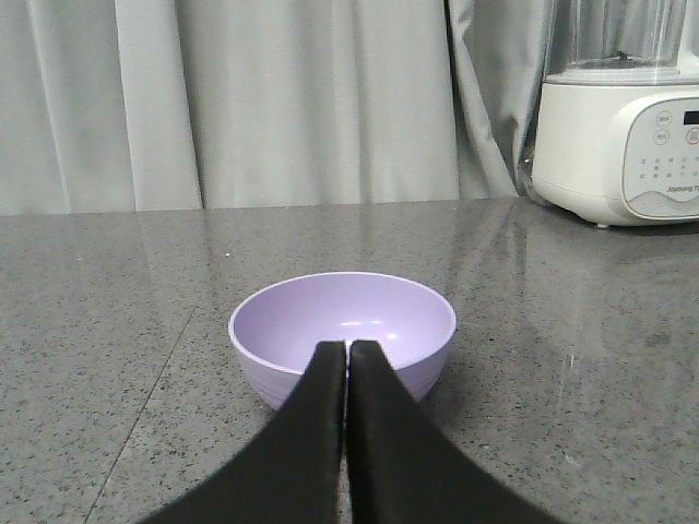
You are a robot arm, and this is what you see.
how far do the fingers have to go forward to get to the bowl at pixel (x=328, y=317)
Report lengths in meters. Approx. 0.236 m
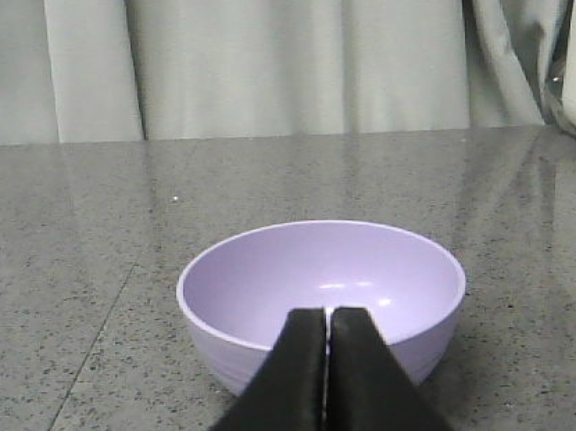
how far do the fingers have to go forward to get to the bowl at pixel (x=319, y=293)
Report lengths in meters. Approx. 0.232 m
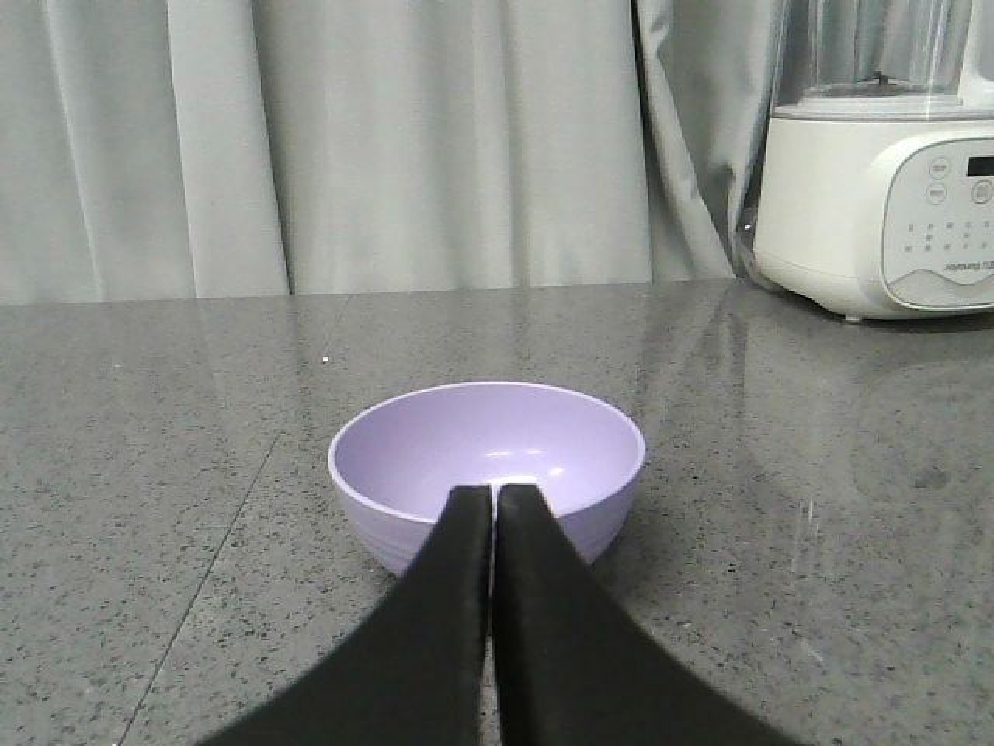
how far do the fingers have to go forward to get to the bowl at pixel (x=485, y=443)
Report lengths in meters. Approx. 0.243 m
